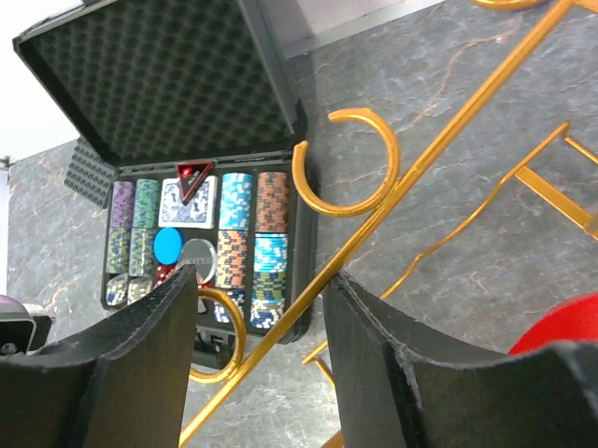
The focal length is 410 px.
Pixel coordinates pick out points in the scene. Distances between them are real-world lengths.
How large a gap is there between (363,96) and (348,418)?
0.436 metres

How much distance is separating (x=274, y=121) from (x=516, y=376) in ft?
1.442

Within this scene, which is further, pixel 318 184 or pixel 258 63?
pixel 318 184

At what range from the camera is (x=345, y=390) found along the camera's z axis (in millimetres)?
108

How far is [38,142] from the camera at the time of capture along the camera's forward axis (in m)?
0.797

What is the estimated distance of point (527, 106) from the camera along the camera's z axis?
411mm

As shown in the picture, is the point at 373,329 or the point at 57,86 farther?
the point at 57,86

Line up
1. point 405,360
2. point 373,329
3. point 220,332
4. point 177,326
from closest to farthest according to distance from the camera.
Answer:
point 405,360 < point 373,329 < point 177,326 < point 220,332

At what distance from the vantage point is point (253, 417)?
0.511 m

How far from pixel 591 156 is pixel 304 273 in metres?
0.292

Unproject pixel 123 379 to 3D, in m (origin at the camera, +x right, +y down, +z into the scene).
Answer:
(-0.030, 0.027, 0.066)

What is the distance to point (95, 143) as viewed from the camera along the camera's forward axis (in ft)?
1.875

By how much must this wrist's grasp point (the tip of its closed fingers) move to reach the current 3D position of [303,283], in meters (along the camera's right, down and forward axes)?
(0.018, 0.050, 0.311)

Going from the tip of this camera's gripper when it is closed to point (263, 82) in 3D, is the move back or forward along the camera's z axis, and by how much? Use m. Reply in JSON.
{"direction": "forward", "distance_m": 0.275}

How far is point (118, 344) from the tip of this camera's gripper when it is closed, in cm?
7.8

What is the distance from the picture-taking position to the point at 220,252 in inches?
18.64

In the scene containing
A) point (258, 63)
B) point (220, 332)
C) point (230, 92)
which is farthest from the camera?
point (220, 332)

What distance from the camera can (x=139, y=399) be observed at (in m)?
0.075

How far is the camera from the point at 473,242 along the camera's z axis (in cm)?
42.0

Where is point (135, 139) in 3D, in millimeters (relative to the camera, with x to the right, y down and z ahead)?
(-234, -120, 555)

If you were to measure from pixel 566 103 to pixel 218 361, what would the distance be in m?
0.474

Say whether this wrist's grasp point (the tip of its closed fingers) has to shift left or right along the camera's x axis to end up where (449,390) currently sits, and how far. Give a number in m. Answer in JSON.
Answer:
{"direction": "right", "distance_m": 0.033}

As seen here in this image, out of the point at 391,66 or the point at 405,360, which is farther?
the point at 391,66

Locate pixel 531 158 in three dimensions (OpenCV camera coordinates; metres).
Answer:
(0.220, -0.063, 0.404)

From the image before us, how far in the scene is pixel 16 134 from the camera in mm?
773

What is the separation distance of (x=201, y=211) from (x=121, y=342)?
441mm

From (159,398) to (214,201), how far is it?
426 mm
